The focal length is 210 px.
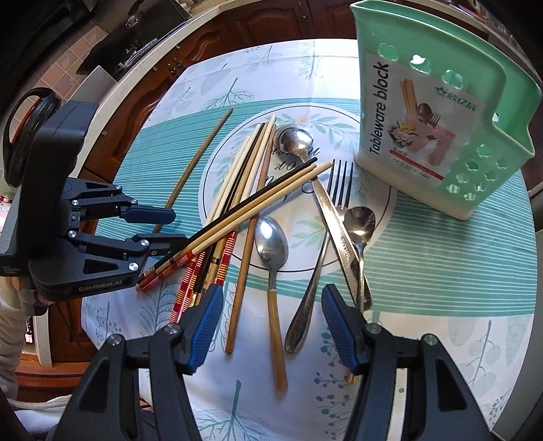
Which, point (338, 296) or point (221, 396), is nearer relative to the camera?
point (338, 296)

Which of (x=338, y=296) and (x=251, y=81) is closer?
(x=338, y=296)

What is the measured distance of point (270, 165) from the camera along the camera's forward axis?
0.651ft

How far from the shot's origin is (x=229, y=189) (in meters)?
0.198

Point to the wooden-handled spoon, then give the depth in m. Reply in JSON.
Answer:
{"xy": [271, 267], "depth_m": 0.164}

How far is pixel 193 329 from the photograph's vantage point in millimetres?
77

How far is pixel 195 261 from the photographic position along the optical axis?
18.7 centimetres

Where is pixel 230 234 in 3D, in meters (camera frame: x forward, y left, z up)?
(0.182, 0.037, -0.002)

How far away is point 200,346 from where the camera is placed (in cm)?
7.5

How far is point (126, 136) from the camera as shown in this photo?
37.6 centimetres

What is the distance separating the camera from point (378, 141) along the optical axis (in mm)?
129

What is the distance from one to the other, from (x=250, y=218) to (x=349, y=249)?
8.7cm

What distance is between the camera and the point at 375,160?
0.490 ft

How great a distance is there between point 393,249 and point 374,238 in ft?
0.061

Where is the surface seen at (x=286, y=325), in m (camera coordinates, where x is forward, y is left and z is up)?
(0.150, -0.011, -0.072)

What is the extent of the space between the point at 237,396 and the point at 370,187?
21.9 centimetres

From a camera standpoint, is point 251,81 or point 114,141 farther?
point 114,141

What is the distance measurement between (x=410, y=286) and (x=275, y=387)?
0.135 metres

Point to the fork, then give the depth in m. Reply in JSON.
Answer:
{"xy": [322, 255], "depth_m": 0.155}
